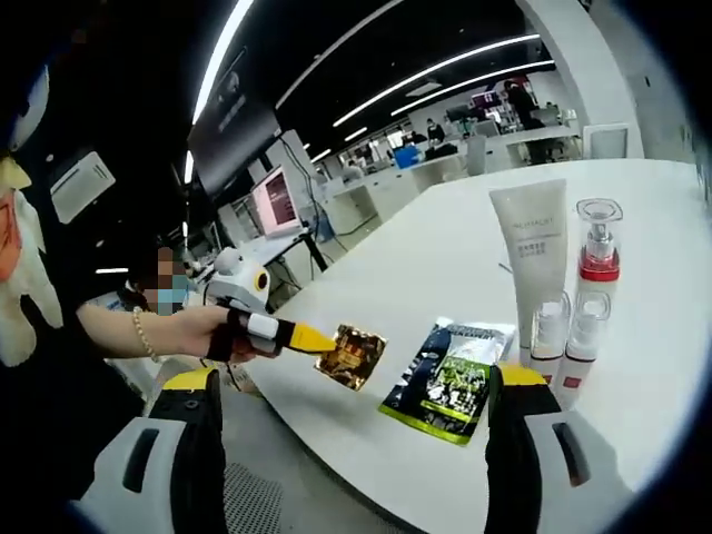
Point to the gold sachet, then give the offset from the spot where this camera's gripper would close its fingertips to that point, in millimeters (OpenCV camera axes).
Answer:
[350,356], offset (-14, 39, 111)

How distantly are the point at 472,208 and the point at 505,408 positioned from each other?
0.710 metres

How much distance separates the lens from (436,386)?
0.750ft

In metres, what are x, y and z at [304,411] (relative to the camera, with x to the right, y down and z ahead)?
(-0.069, 0.202, 0.283)

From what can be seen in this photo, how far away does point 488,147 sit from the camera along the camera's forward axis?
184.9cm

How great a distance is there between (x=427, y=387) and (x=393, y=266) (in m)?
0.356

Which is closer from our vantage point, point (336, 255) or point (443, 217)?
point (443, 217)

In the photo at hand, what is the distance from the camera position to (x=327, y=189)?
12.773 feet

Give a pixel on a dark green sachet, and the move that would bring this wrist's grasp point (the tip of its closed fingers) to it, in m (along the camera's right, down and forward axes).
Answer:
(451, 378), offset (0.098, 0.070, 0.100)

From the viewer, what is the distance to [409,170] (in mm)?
2548

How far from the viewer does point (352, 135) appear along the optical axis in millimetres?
4775

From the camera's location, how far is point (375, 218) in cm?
410.2

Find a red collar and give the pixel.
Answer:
(599, 270)

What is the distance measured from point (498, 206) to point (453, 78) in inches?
225.30

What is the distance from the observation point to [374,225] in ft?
12.490

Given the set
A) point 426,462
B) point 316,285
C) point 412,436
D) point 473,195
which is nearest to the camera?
point 426,462

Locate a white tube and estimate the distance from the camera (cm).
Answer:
[531, 267], 14.3 cm

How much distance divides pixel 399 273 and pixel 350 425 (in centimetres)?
34.7

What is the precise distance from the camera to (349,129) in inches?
185.98

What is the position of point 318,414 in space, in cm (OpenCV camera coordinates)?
(-4.6, 19.6, 26.9)
